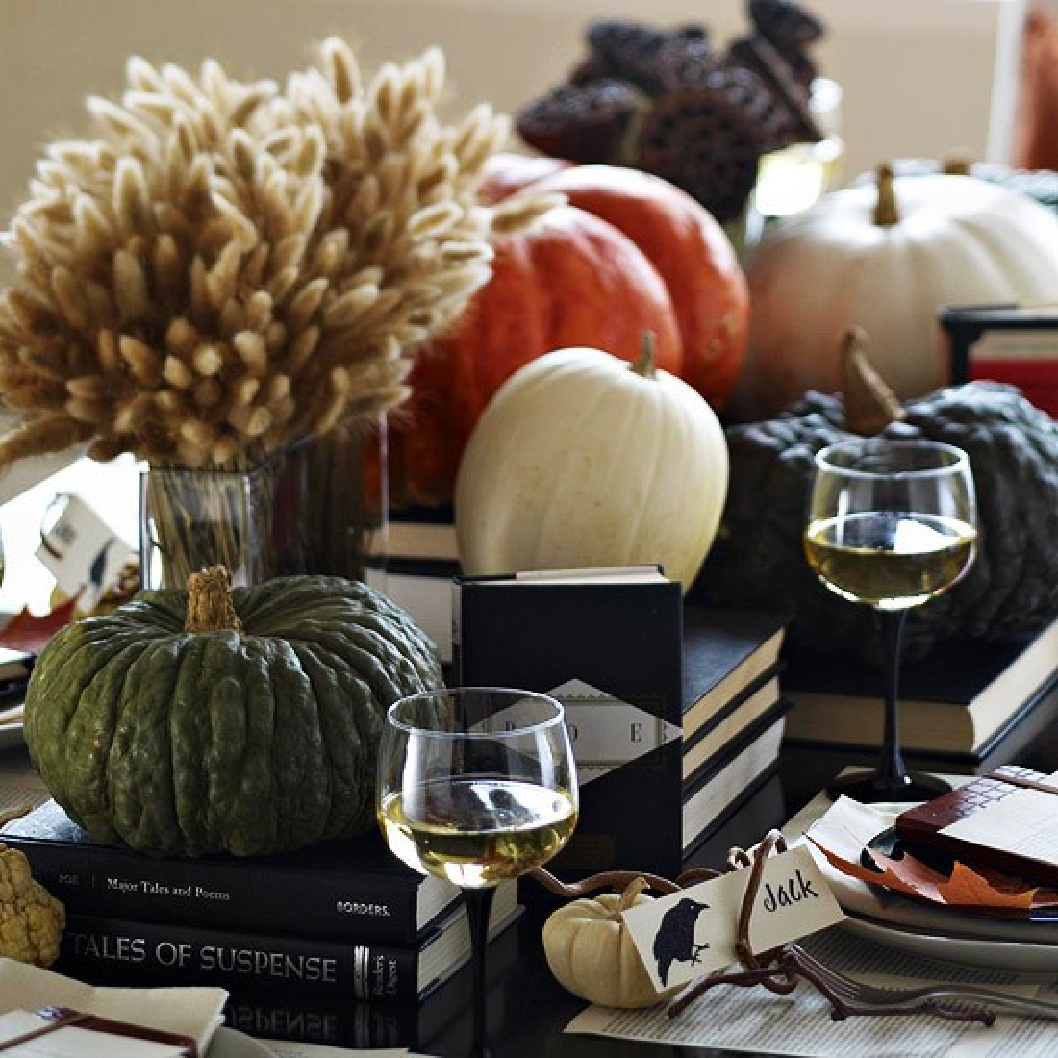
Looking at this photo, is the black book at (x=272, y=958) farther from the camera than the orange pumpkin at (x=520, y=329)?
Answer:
nope
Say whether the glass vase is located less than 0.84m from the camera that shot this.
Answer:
nope
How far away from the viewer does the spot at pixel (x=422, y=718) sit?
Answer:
1.50m
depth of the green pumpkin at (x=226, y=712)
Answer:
1.57m
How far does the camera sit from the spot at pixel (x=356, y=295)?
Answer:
1.82m
